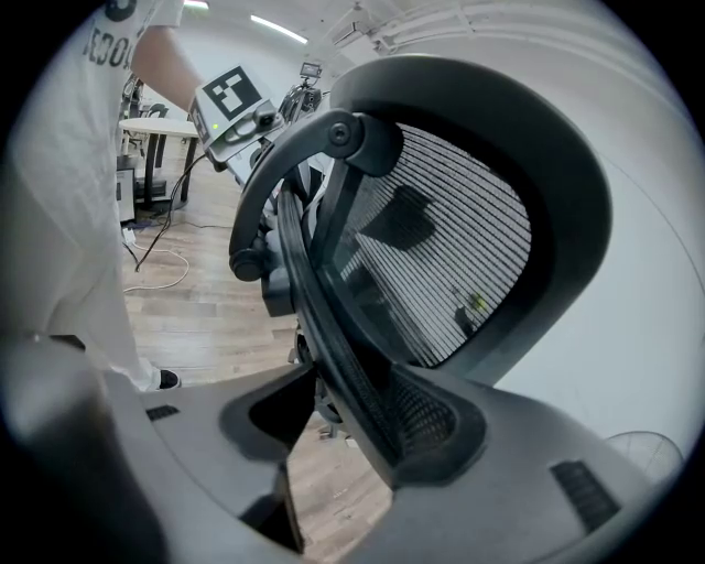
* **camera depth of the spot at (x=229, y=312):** 33.9 in.
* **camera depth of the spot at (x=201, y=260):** 36.9 in.
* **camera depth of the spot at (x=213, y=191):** 58.6 in.
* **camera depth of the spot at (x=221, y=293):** 35.5 in.
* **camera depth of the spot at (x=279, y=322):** 40.2 in.
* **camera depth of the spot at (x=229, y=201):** 61.3 in.
